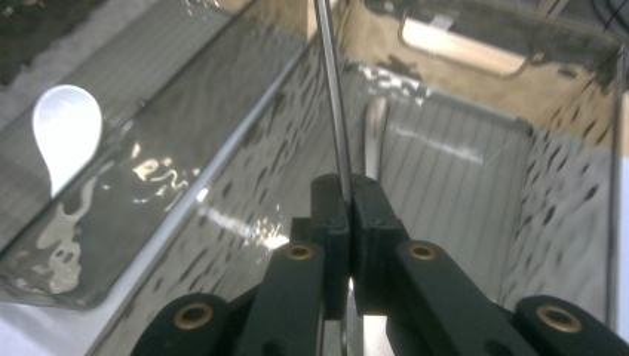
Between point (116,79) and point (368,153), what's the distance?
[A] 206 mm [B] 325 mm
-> A
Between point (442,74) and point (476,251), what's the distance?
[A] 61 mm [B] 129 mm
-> B
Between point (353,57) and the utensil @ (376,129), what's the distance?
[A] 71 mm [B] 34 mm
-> A
